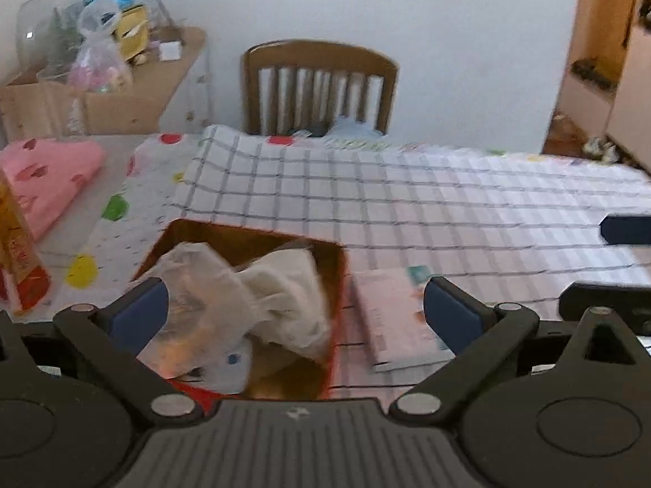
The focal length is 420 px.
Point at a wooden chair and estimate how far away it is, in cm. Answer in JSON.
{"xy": [321, 86], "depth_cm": 126.0}
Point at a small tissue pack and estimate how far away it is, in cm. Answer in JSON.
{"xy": [391, 313], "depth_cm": 37.2}
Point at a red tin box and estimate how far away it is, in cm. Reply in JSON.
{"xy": [339, 290], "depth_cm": 36.1}
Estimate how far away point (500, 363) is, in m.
0.067
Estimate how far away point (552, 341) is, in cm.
7.9
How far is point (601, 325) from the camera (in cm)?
7.9
